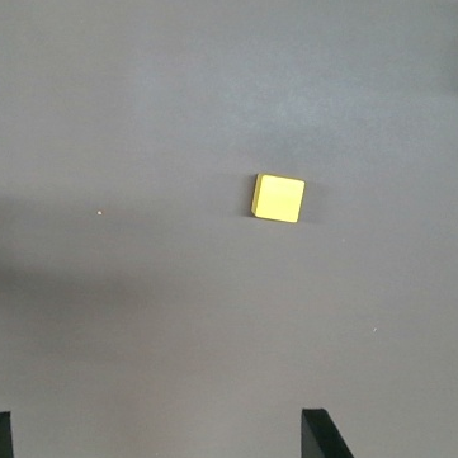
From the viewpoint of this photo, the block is 0.572 metres away.
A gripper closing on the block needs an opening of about 0.059 metres.
